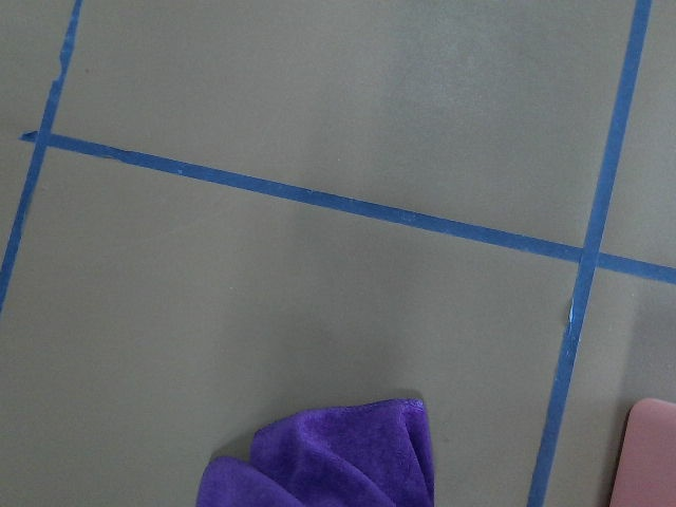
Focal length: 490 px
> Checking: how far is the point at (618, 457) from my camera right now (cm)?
30.5 cm, roughly.
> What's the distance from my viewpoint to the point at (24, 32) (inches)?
Its depth is about 14.6 in.
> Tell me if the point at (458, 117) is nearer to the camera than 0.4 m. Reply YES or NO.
YES
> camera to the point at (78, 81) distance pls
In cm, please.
About 36.4 cm.
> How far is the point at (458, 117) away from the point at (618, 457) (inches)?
It's about 9.5 in.
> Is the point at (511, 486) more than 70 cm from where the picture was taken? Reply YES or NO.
NO
